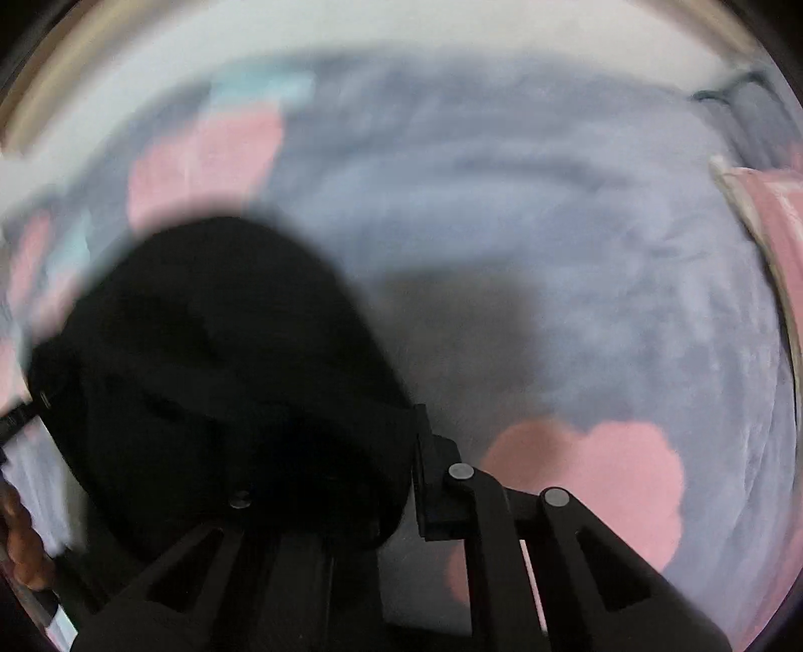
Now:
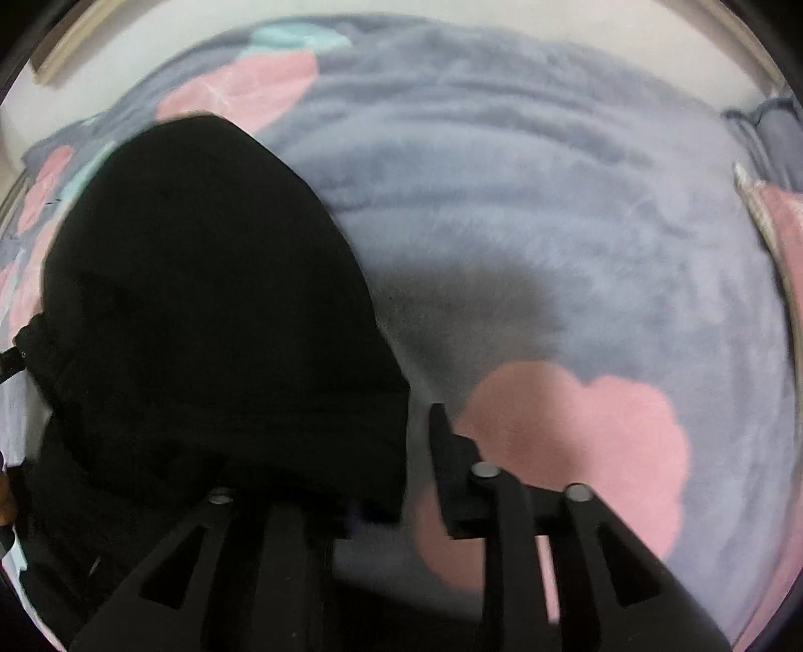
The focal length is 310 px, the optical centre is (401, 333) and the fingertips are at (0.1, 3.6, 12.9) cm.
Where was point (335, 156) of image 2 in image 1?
[323, 227]
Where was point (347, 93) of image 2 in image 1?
[320, 148]
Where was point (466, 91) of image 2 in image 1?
[442, 133]
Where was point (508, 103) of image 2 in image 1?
[486, 140]
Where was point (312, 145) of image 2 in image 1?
[298, 215]
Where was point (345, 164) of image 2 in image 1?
[335, 236]
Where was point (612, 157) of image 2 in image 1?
[592, 184]
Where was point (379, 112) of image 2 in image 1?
[357, 169]
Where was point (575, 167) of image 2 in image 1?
[558, 206]
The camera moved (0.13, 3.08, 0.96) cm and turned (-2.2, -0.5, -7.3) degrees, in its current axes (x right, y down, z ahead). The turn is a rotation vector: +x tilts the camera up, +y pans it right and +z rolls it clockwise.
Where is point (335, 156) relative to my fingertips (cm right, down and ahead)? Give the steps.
Same point in image 1: (323, 227)
Lens distortion: too large to triangulate
Depth by eye ≈ 16.1 cm
Right of the camera ≈ -4.0 cm
Down from the camera ≈ -10.6 cm
From the fingertips = (right, down, depth) - fingertips = (-4.0, -10.6, 16.1) - (0.1, 3.6, 12.9) = (-4.1, -14.2, 3.2) cm
Would the fingertips close on that exact spot? no
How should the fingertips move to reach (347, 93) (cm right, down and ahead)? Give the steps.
Same point in image 1: (320, 148)
Lens distortion: too large to triangulate
Depth by eye ≈ 18.0 cm
Right of the camera ≈ -4.1 cm
Down from the camera ≈ -18.3 cm
From the fingertips = (right, down, depth) - fingertips = (-4.1, -18.3, 18.0) - (0.1, 3.6, 12.9) = (-4.2, -21.9, 5.1) cm
Would the fingertips close on that exact spot? no
